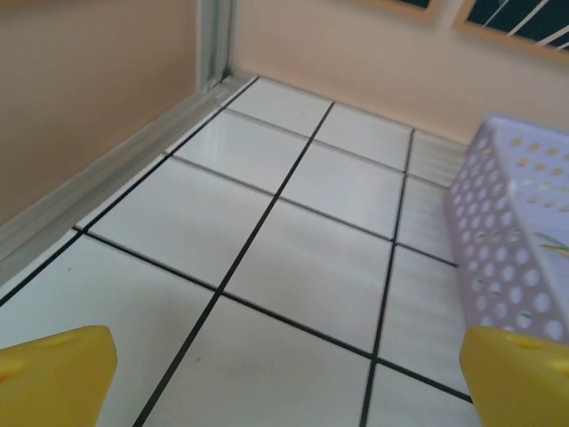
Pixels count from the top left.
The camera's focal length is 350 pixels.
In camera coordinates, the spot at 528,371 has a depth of 7.0 cm.
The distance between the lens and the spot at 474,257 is 24.6 cm.
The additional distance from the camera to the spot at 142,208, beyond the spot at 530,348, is 17.5 cm.
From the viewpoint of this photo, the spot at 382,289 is 23.6 cm away.
